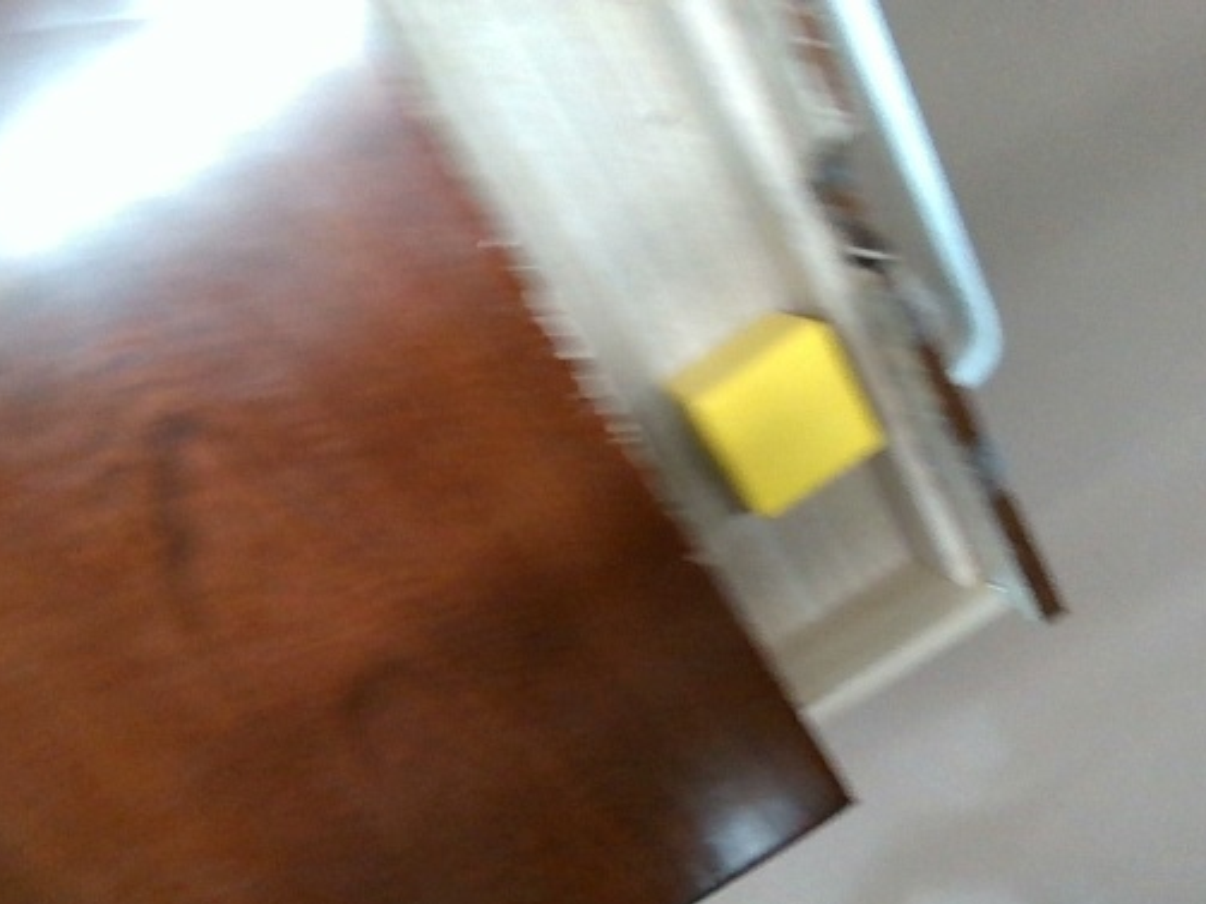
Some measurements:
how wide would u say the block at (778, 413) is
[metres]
Around 0.055 metres across.
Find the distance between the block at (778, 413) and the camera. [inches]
12.1 inches or so.
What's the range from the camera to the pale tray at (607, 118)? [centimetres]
The pale tray at (607, 118) sits about 31.0 centimetres away.
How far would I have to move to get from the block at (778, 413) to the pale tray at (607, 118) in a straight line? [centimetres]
Around 11.4 centimetres.
